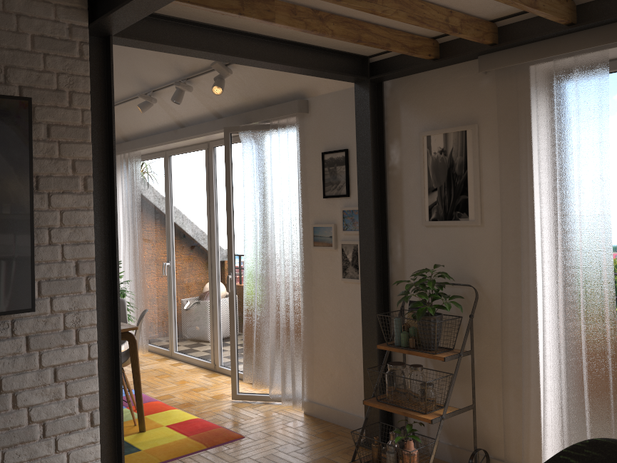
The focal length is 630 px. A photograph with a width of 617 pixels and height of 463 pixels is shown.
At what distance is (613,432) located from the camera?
3027 mm

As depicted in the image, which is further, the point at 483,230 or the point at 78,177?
the point at 483,230

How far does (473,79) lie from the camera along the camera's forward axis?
3.58 m

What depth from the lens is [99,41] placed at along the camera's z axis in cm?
289

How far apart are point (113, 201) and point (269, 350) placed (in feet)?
7.87

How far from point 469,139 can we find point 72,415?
2480 millimetres

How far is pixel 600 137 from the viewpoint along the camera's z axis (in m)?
3.02

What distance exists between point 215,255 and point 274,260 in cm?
136

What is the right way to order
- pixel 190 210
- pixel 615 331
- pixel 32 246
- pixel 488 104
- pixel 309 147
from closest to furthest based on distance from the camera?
1. pixel 32 246
2. pixel 615 331
3. pixel 488 104
4. pixel 309 147
5. pixel 190 210

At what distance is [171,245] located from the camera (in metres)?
6.83

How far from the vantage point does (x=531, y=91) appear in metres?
3.28

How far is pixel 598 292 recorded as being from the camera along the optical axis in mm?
3055

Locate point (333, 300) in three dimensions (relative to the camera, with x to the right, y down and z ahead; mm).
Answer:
(180, 496, 4560)

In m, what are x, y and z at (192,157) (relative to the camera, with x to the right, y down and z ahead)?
(-1.19, -0.76, 6.49)

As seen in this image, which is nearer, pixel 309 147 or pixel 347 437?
pixel 347 437

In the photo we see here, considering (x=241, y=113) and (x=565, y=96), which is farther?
(x=241, y=113)

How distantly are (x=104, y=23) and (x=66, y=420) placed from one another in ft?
5.50

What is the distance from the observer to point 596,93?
3028 millimetres

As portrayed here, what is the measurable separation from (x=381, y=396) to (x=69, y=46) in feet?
8.25

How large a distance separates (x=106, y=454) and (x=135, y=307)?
4.14m

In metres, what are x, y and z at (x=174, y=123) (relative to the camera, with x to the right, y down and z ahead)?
(-1.30, -1.04, 6.11)

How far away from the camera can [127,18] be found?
263 cm

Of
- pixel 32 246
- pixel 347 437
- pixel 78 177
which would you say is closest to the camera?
pixel 32 246
